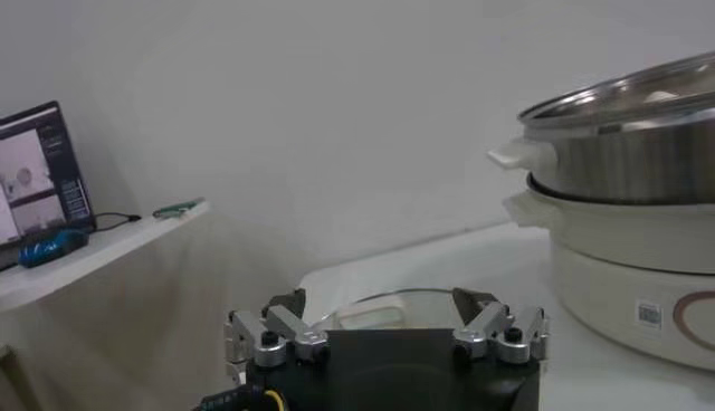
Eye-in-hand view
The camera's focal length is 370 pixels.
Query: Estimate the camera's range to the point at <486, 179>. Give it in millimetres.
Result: 689 mm
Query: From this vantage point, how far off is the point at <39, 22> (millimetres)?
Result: 715 mm
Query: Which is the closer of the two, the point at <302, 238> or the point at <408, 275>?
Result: the point at <408, 275>
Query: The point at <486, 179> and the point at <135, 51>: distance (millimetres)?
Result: 718 mm
